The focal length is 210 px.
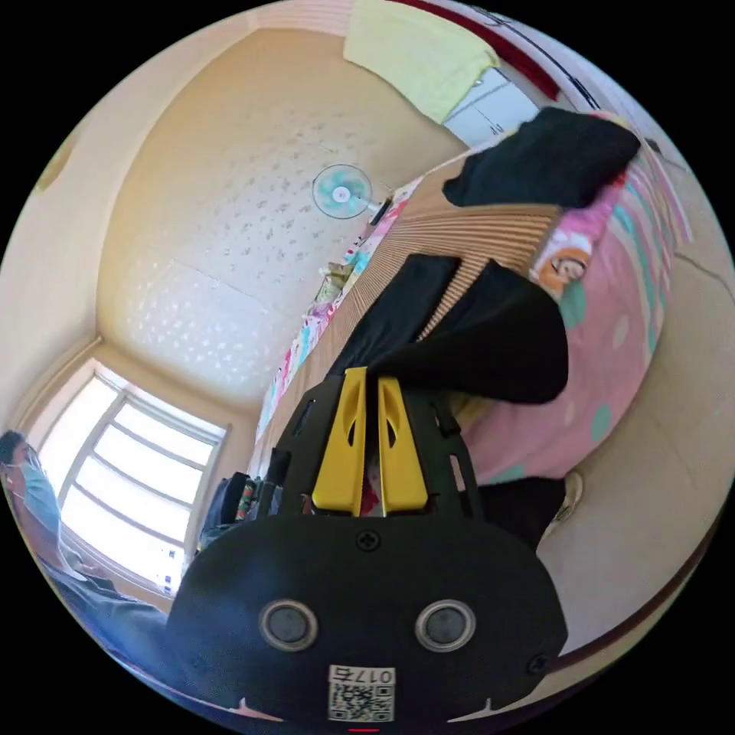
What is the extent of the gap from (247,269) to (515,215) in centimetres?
169.2

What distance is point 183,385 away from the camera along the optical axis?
177.2 cm

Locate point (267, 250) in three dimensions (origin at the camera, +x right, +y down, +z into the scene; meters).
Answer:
(-0.739, -0.899, 1.304)

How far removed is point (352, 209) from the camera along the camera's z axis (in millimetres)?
1065

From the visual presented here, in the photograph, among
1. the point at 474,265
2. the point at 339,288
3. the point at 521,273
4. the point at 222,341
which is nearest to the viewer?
the point at 521,273

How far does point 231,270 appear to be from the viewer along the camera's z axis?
1322 mm

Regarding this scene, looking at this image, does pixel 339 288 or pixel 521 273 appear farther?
pixel 339 288

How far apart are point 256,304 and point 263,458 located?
3.845ft

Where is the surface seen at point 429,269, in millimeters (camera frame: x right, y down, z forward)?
(112, -195, 360)

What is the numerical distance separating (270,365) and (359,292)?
141.0 cm

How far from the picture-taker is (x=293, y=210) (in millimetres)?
1172

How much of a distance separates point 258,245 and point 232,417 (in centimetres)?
166.6

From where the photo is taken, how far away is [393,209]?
86.0cm

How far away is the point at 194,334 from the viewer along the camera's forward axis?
1.531m

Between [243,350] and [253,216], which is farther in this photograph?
[243,350]

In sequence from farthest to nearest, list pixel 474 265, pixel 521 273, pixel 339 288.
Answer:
1. pixel 339 288
2. pixel 474 265
3. pixel 521 273

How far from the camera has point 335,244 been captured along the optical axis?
4.481ft

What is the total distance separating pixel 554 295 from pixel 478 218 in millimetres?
241

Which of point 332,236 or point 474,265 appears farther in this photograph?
point 332,236

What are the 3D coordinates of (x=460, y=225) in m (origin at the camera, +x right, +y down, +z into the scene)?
(0.176, -0.287, 0.331)

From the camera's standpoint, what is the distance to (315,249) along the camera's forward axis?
1.363 metres

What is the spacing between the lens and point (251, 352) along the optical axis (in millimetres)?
1739

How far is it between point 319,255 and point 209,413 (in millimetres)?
1841
